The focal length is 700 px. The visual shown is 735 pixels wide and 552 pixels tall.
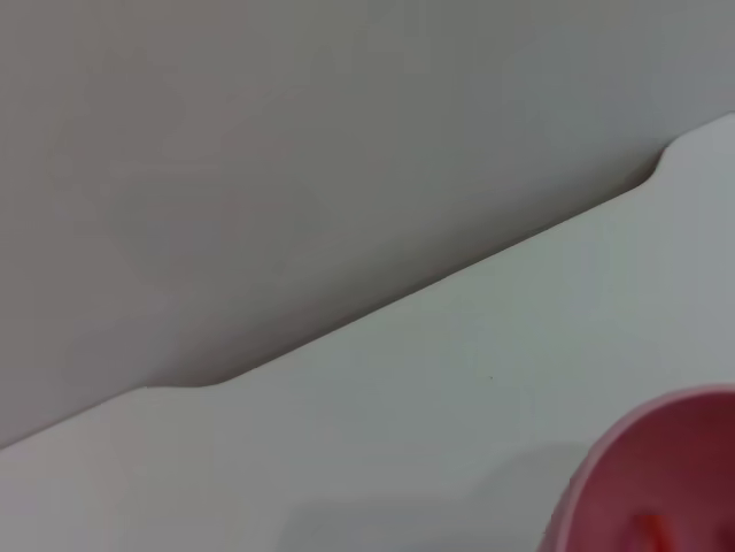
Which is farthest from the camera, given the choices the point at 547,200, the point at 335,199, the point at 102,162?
the point at 547,200

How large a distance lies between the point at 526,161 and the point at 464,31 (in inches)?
4.70

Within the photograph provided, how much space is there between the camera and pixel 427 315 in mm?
411

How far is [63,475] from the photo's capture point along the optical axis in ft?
1.185

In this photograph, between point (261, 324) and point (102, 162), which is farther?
point (261, 324)

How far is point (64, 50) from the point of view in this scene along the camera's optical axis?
0.808ft

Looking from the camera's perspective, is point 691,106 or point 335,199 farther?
point 691,106

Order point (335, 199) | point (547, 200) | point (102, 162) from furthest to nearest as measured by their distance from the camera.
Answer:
1. point (547, 200)
2. point (335, 199)
3. point (102, 162)

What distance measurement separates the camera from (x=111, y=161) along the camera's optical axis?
28.6cm

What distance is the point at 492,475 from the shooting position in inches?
13.47

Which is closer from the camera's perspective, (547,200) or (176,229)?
(176,229)

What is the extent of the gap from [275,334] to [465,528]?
16.0 cm

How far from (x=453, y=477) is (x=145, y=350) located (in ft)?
0.566

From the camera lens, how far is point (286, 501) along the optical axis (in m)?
0.342

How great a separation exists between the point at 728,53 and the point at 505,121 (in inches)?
7.05

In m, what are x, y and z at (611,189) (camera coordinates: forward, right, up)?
(0.501, 0.179, 0.064)

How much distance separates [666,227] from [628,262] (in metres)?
0.042

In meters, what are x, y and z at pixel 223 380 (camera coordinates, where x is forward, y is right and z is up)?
(0.424, -0.083, -0.061)

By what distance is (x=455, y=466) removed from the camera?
0.346 meters

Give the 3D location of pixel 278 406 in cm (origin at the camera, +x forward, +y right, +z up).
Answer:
(37.8, -4.4, -6.9)

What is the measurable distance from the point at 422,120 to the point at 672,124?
224mm

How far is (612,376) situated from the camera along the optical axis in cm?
37.4

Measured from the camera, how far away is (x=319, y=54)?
30.1cm
